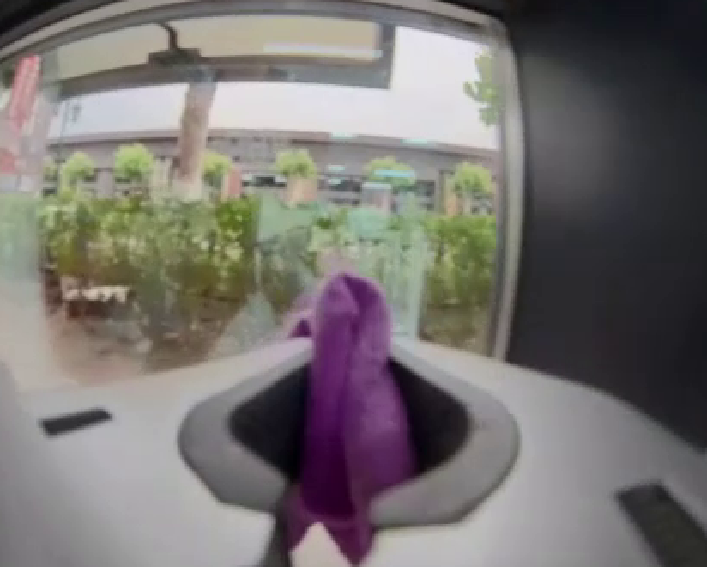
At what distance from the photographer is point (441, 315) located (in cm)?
16.1

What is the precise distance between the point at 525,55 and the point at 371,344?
0.176m

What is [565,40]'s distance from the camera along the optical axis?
7.0cm

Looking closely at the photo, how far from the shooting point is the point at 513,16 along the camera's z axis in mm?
89

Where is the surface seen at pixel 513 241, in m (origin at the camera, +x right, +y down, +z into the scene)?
(0.093, -0.021, 0.135)

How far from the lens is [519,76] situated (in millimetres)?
106

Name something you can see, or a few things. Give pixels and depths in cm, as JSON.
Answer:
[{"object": "cloth", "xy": [345, 409], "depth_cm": 9.0}]

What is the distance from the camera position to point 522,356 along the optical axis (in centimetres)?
14.2

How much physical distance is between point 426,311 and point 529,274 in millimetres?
64

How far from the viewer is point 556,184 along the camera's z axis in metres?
0.106

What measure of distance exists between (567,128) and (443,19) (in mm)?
107

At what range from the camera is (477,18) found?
100mm

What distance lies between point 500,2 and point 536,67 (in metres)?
0.055

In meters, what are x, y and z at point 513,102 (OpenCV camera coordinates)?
(0.098, -0.101, 0.113)

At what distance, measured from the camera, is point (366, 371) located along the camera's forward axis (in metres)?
0.094
